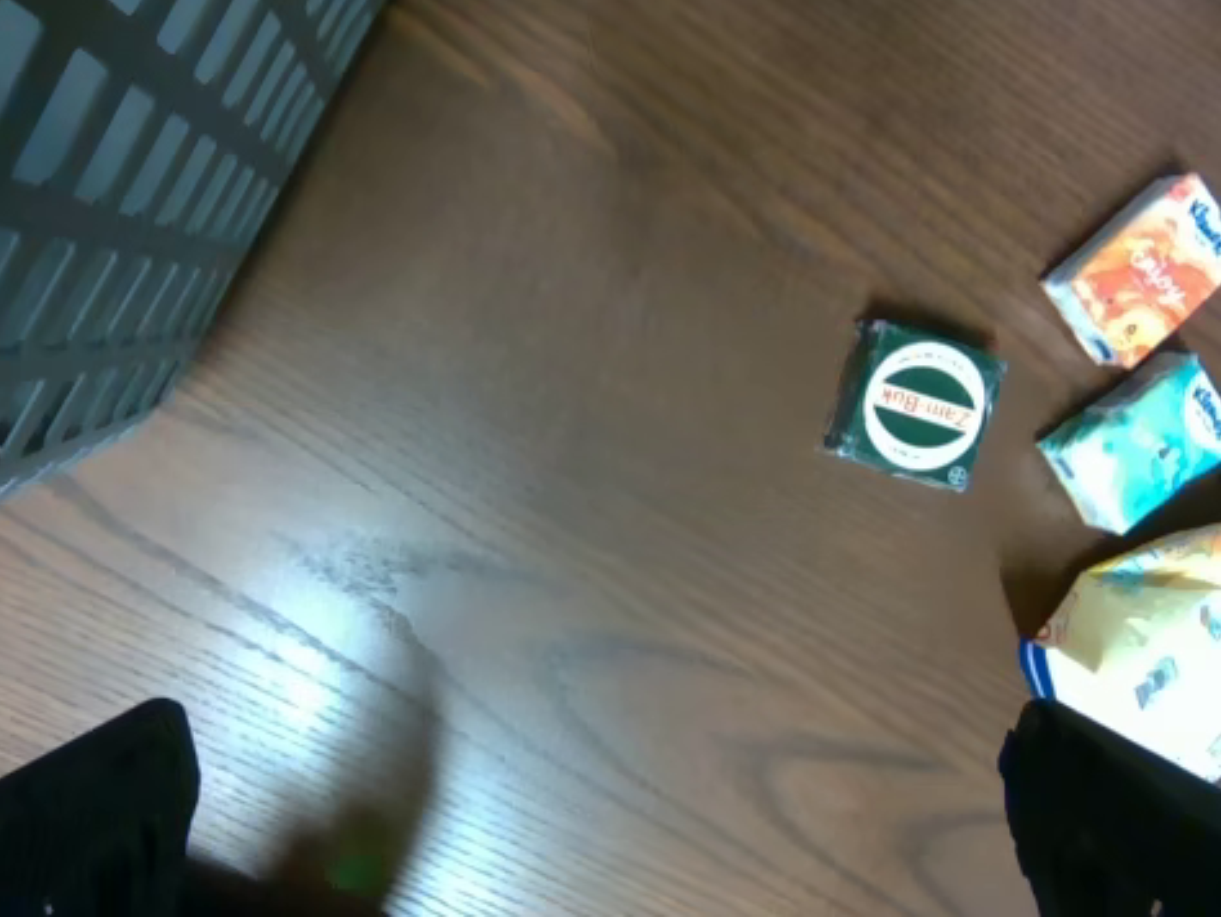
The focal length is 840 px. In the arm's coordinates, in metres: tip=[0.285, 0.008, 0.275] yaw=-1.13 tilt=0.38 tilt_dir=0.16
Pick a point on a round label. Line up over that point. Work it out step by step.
Round label: at (928, 392)
Where the gripper would land: (521, 472)
Offset right in the picture: about 0.175 m
Offset up in the picture: about 0.039 m
Picture right, in the arm's axes = (cos(yaw), sin(yaw)) = (cos(-1.13), sin(-1.13)) = (0.427, -0.904)
Picture up, in the arm's axes = (-sin(yaw), cos(yaw)) = (0.904, 0.427)
Move = offset right * picture right + offset up * picture up = 0.175 * (0.427, -0.904) + 0.039 * (0.904, 0.427) = (0.110, -0.142) m
New position = tip + move = (0.285, 0.008) + (0.110, -0.142) = (0.395, -0.134) m
Length of the move = sqrt(0.110^2 + (-0.142)^2) = 0.180 m
Already lined up (within 0.02 m)? 0.180 >= 0.02, so no
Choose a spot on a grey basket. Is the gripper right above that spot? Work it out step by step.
Grey basket: at (86, 148)
Where the gripper would land: (521, 472)
Offset right in the picture: about -0.096 m
Offset up in the picture: about 0.090 m
Picture right, in the arm's axes = (cos(yaw), sin(yaw)) = (cos(-1.13), sin(-1.13)) = (0.427, -0.904)
Picture up, in the arm's axes = (-sin(yaw), cos(yaw)) = (0.904, 0.427)
Move = offset right * picture right + offset up * picture up = -0.096 * (0.427, -0.904) + 0.090 * (0.904, 0.427) = (0.040, 0.125) m
New position = tip + move = (0.285, 0.008) + (0.040, 0.125) = (0.325, 0.133) m
Length of the move = sqrt(0.040^2 + 0.125^2) = 0.131 m
Lined up (within 0.02 m)? 0.131 >= 0.02, so no
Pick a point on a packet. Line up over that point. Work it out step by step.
Packet: at (1150, 439)
Where the gripper would land: (521, 472)
Offset right in the picture: about 0.276 m
Offset up in the picture: about 0.020 m
Picture right, in the arm's axes = (cos(yaw), sin(yaw)) = (cos(-1.13), sin(-1.13)) = (0.427, -0.904)
Picture up, in the arm's axes = (-sin(yaw), cos(yaw)) = (0.904, 0.427)
Move = offset right * picture right + offset up * picture up = 0.276 * (0.427, -0.904) + 0.020 * (0.904, 0.427) = (0.136, -0.241) m
New position = tip + move = (0.285, 0.008) + (0.136, -0.241) = (0.421, -0.233) m
Length of the move = sqrt(0.136^2 + (-0.241)^2) = 0.277 m
Already lined up (within 0.02 m)? 0.277 >= 0.02, so no
